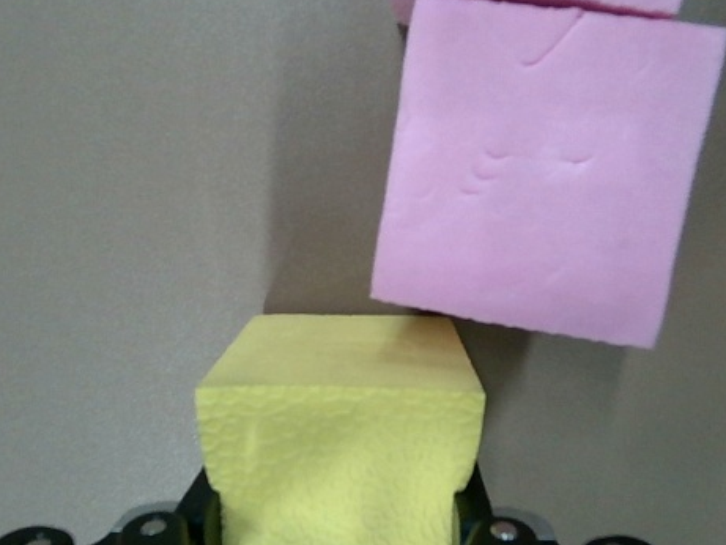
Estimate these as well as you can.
the pink block at (551, 126) / the yellow block at (340, 422) distance (m) = 0.072
the pink block at (551, 126) physical width (m) = 0.058
